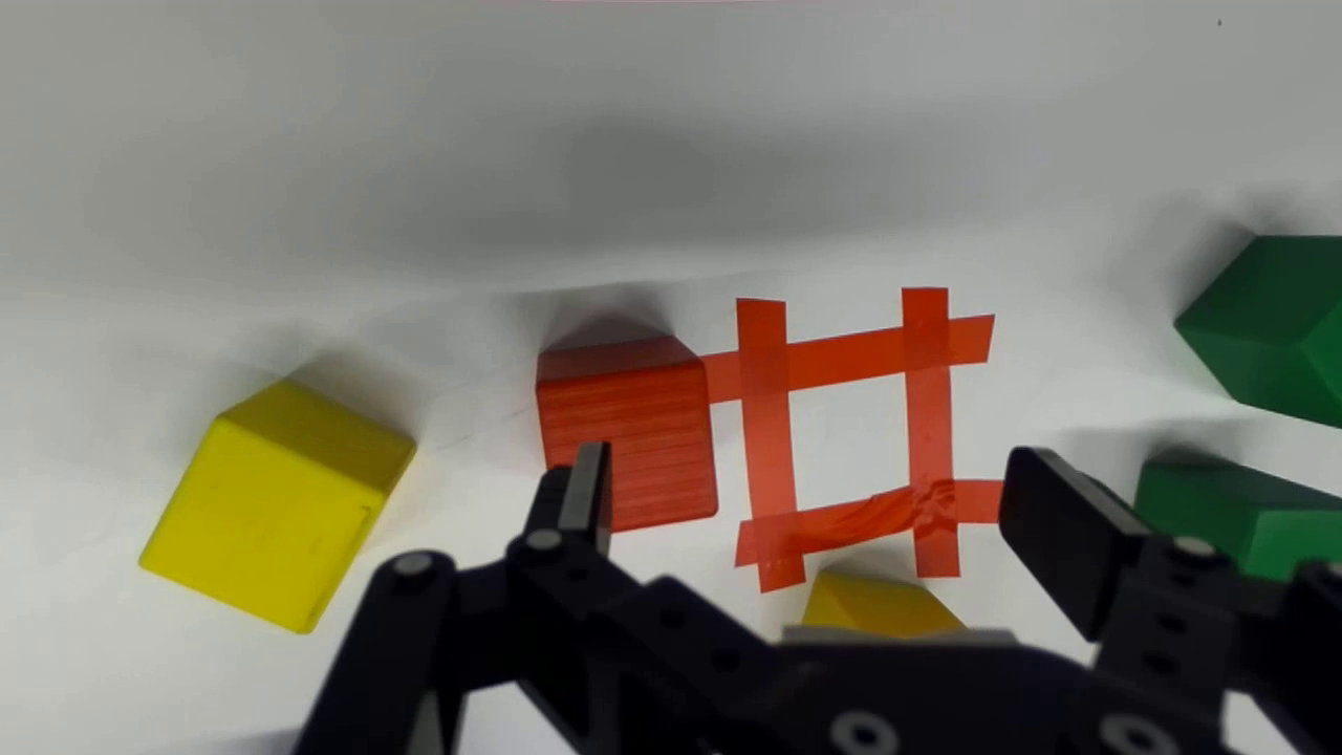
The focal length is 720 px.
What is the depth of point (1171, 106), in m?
0.268
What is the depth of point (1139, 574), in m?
0.107
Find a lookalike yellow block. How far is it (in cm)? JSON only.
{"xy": [296, 468], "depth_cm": 19.6}
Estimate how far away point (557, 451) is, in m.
0.204
